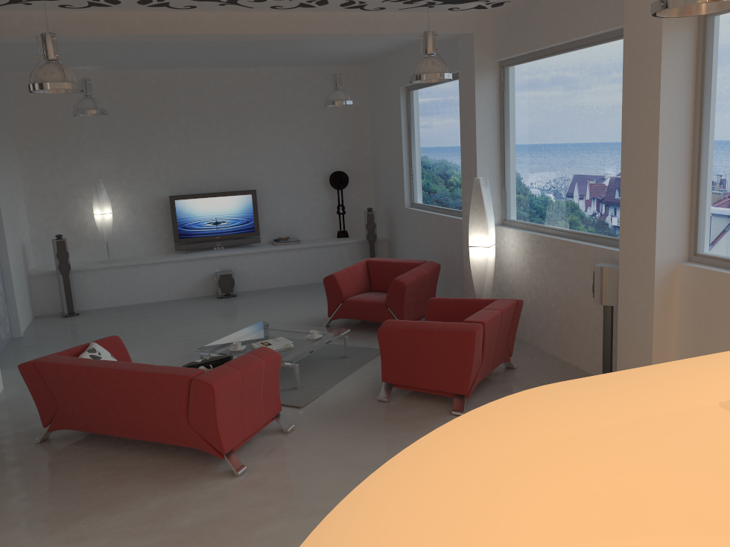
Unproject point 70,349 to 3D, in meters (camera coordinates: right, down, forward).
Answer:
(-2.37, 0.61, 5.32)

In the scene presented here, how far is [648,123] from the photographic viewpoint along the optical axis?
188 inches

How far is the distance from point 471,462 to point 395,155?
954cm

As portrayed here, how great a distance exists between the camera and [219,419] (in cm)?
449

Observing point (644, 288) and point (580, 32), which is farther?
point (580, 32)

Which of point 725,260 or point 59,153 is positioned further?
point 59,153

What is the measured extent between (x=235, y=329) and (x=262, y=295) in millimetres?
1911

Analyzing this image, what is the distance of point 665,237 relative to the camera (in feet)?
15.9

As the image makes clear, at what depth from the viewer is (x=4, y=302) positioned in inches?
327

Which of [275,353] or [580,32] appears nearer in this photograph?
[275,353]

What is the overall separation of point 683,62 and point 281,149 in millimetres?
7284

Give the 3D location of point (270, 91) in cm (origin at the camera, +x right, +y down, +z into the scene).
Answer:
(-153, -295, 1073)

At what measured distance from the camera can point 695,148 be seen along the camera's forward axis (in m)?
4.77

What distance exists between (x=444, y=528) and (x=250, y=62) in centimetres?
987

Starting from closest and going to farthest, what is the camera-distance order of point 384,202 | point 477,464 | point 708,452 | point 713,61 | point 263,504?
point 708,452 → point 477,464 → point 263,504 → point 713,61 → point 384,202

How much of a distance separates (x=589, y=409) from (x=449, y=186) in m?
7.92

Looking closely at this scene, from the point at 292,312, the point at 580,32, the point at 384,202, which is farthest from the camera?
the point at 384,202

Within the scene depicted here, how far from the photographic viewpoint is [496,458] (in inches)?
40.6

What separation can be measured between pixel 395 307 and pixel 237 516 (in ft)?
12.5

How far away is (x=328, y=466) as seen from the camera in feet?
15.1

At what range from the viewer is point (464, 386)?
5374 millimetres

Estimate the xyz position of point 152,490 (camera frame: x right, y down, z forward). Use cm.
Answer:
(-143, 145, 443)

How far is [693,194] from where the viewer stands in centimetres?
483
